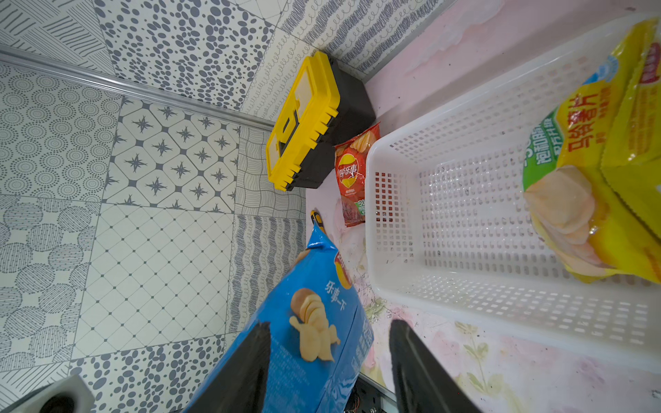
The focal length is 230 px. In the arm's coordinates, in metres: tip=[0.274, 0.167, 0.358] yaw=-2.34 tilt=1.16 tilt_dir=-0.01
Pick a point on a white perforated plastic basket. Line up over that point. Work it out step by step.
White perforated plastic basket: pixel (462, 261)
Where the gripper would land: (567, 295)
Gap right in the image ≈ -0.122 m
Gap up in the image ≈ 0.037 m
Image right, in the arm's axes = (cos(yaw), sin(yaw)) = (cos(-2.34), sin(-2.34)) = (-0.696, -0.718)
Image up, in the arm's axes = (-sin(yaw), cos(yaw)) = (0.718, -0.696)
Move = gap right * image right + gap up * image up = -0.122 * (-0.696, -0.718) + 0.037 * (0.718, -0.696) = (0.111, 0.062) m
New position = tip + move = (0.274, 0.167) + (0.111, 0.062) = (0.385, 0.229) m
Distance to move = sqrt(0.111^2 + 0.062^2) = 0.127 m
Lined up already (within 0.02 m)? 0.127 >= 0.02, so no
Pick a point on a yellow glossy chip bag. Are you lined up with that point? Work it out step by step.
Yellow glossy chip bag: pixel (584, 221)
Where the gripper would land: (567, 295)
Gap right in the image ≈ 0.053 m
Gap up in the image ≈ 0.053 m
Image right, in the arm's axes = (cos(yaw), sin(yaw)) = (cos(-2.34), sin(-2.34)) = (-0.696, -0.718)
Image up, in the arm's axes = (-sin(yaw), cos(yaw)) = (0.718, -0.696)
Move = gap right * image right + gap up * image up = 0.053 * (-0.696, -0.718) + 0.053 * (0.718, -0.696) = (0.001, -0.075) m
New position = tip + move = (0.274, 0.167) + (0.001, -0.075) = (0.275, 0.092) m
Distance to move = sqrt(0.001^2 + (-0.075)^2) = 0.075 m
Lined up (within 0.02 m)? 0.075 >= 0.02, so no
